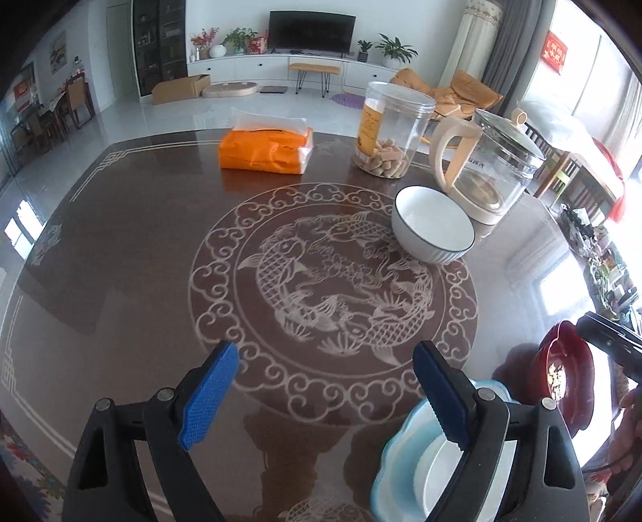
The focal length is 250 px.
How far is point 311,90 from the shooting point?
2045mm

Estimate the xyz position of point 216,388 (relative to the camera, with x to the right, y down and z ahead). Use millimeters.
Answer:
(-43, 44, 84)

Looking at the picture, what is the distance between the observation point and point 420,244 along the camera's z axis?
257 mm

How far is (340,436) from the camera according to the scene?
19.1cm

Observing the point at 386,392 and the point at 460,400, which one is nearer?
the point at 460,400

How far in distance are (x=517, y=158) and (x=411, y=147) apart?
182 mm

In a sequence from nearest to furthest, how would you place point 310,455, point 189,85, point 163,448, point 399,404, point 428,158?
1. point 163,448
2. point 310,455
3. point 399,404
4. point 428,158
5. point 189,85

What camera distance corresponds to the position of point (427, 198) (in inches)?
12.08

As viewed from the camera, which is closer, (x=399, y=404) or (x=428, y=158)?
(x=399, y=404)

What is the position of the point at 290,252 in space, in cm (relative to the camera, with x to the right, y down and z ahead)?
(-4.1, -2.8, 29.0)

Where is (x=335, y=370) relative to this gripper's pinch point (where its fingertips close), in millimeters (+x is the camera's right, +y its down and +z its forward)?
(10, 55, 94)

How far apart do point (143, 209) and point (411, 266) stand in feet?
1.33

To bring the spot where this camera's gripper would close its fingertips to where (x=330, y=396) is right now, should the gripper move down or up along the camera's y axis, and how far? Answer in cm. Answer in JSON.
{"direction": "down", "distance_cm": 7.7}

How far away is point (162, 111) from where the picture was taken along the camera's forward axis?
1666 millimetres

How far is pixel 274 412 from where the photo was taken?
19.6 cm

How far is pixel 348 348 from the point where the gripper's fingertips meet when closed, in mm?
116

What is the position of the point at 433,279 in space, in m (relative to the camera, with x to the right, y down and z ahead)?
(0.140, 0.004, 0.297)

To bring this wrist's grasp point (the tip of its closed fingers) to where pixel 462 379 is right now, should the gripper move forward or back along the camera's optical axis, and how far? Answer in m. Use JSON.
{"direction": "back", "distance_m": 0.054}

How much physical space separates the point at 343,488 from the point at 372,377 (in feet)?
0.38

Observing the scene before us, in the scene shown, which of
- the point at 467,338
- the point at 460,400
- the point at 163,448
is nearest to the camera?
the point at 163,448

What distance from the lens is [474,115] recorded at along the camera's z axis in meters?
0.29

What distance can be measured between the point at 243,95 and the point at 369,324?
2532 millimetres

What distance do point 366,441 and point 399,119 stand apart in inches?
16.48

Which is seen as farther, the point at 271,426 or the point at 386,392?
the point at 386,392

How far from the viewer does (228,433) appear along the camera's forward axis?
0.584ft

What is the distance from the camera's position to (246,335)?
23.1cm

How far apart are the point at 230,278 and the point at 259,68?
8.895 feet
